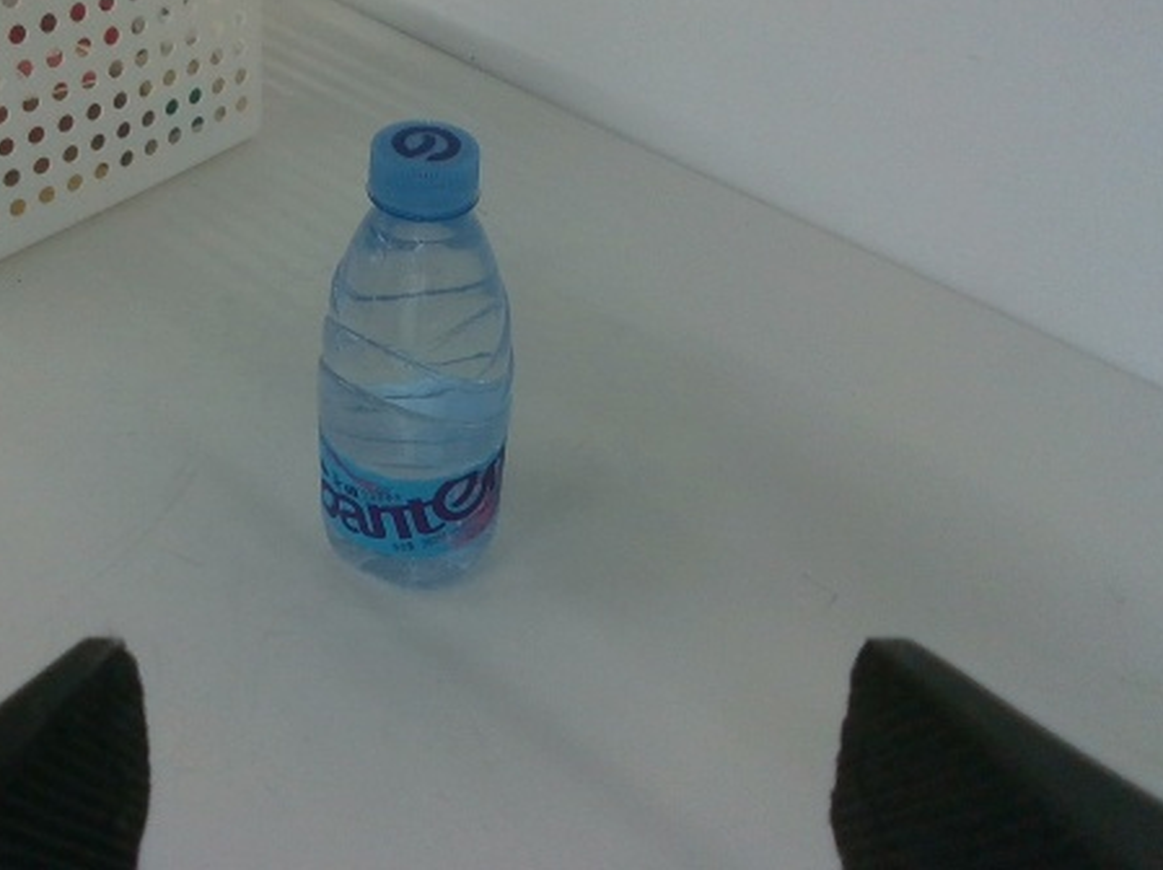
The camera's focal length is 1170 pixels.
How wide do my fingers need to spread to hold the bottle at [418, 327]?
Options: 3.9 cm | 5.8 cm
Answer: 5.8 cm
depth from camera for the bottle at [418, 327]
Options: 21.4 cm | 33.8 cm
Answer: 33.8 cm
